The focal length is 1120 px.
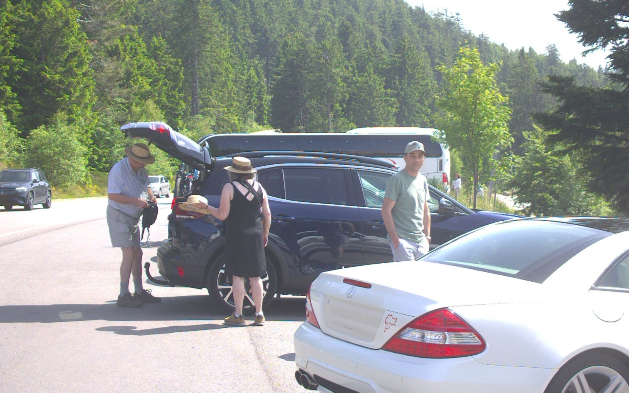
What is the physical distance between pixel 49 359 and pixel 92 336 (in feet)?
3.92

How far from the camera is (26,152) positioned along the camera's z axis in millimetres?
74330

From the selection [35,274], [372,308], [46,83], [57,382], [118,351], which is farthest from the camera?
[46,83]

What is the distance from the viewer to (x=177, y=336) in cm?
1012

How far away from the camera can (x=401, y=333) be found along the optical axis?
5572mm

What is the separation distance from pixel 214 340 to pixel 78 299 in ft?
10.3

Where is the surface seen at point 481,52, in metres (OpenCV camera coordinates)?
(4.07, -3.36, 27.02)

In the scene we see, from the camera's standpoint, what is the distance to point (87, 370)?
8.56 meters

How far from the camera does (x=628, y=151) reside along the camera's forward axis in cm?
2062

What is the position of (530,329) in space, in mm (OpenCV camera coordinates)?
(1068, 667, 5500)

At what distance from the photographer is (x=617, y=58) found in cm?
2037

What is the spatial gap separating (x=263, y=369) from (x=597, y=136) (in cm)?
1362

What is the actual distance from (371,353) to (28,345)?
4765mm

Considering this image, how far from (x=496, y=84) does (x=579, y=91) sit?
22.4 ft

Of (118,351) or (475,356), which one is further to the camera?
(118,351)

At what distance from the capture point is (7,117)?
65309 millimetres

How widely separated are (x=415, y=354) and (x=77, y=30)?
7701cm

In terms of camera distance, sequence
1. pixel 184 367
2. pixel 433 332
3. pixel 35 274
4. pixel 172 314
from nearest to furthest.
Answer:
1. pixel 433 332
2. pixel 184 367
3. pixel 172 314
4. pixel 35 274

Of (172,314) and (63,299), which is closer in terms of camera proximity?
(172,314)

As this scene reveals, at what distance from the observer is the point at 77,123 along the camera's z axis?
253 ft

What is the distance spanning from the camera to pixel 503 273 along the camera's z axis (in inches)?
216

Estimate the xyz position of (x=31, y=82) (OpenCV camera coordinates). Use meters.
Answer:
(-19.83, -7.69, 79.19)

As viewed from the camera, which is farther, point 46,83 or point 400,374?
point 46,83
